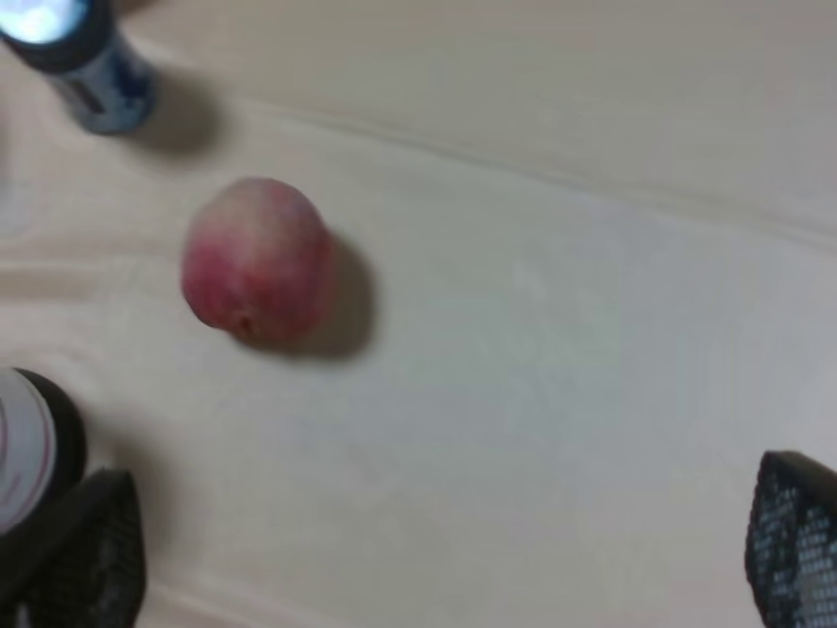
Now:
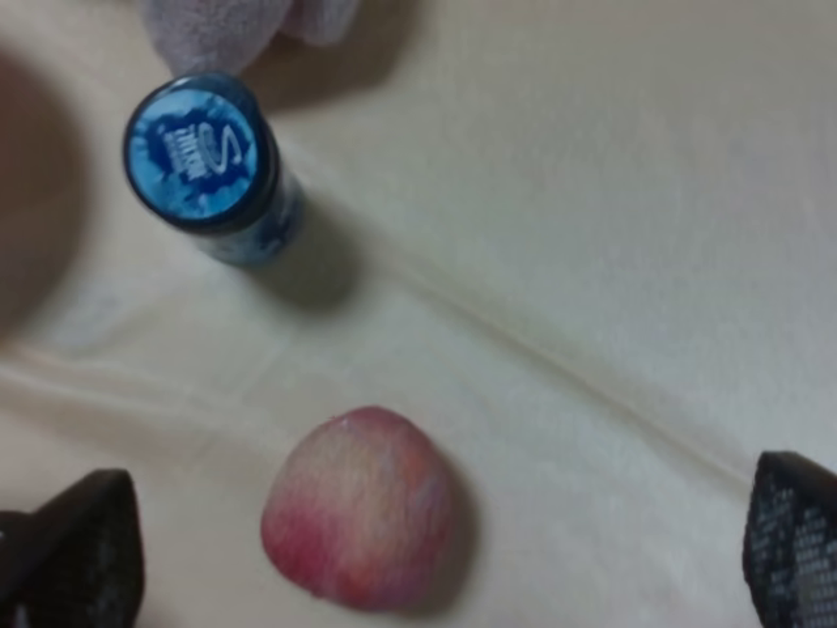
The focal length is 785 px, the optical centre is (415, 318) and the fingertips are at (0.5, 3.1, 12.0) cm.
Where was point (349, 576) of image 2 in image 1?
[248, 272]
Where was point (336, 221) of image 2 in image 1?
[188, 85]
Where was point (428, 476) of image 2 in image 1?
[292, 198]
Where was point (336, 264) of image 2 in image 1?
[197, 116]
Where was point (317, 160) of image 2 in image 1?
[163, 46]
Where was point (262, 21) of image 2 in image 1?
out of view
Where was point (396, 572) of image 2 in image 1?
[287, 266]
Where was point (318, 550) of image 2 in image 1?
[219, 261]
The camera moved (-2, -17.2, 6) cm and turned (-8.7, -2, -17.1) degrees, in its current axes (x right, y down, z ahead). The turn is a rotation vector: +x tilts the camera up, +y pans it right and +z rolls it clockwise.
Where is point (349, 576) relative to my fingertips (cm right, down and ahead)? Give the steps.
In image 1: (248, 272)
Lens distortion: small
Corrected for the turn = (248, 272) rotated by (8.7, 2, 17.1) degrees = (311, 108)
Parallax in y = 108 - 576 = -468 px
Pixels from centre = 108 - 318 = -210 px
Depth = (focal length * move down - pixels from centre * move ahead) / parallax = (785 * (-17.2) - (-210) * 6) / (-468) = (-13502 - (-1260)) / (-468) = -12242 / (-468) = 26.2 cm
Right of the camera = (x - centre x) * depth / focal length = (349 - 415) * 26.2 / 785 = -2.2 cm
Down from the camera = (y - centre y) * depth / focal length = (576 - 318) * 26.2 / 785 = 8.6 cm
Offset = (right, down, depth) - fingertips = (-2.2, 8.6, 26.2) - (0.5, 3.1, 12.0) = (-2.7, 5.5, 14.2) cm
Would the fingertips close on that exact spot? no
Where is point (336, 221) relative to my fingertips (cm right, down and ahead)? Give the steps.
In image 1: (188, 85)
Lens distortion: small
Corrected for the turn = (188, 85) rotated by (8.7, 2, 17.1) degrees = (304, -105)
Parallax in y = -105 - 221 = -326 px
Pixels from centre = -105 - 318 = -423 px
Depth = (focal length * move down - pixels from centre * move ahead) / parallax = (785 * (-17.2) - (-423) * 6) / (-326) = (-13502 - (-2538)) / (-326) = -10964 / (-326) = 33.6 cm
Right of the camera = (x - centre x) * depth / focal length = (336 - 415) * 33.6 / 785 = -3.4 cm
Down from the camera = (y - centre y) * depth / focal length = (221 - 318) * 33.6 / 785 = -4.2 cm
Offset = (right, down, depth) - fingertips = (-3.4, -4.2, 33.6) - (0.5, 3.1, 12.0) = (-3.9, -7.3, 21.6) cm
Would the fingertips close on that exact spot? no
